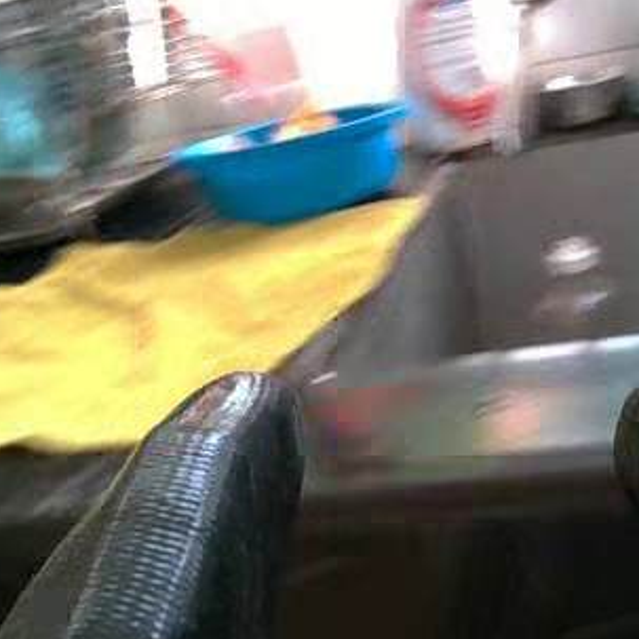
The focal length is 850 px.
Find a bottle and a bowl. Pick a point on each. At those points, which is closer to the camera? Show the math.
Bottle: at (450, 91), depth ~ 64.8 cm
Bowl: at (342, 169), depth ~ 53.5 cm
Comparison: 53.5 < 64.8
Closer to the camera: bowl
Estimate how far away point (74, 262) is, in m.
0.561
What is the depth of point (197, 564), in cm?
6.2
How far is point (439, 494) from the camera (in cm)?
23.3
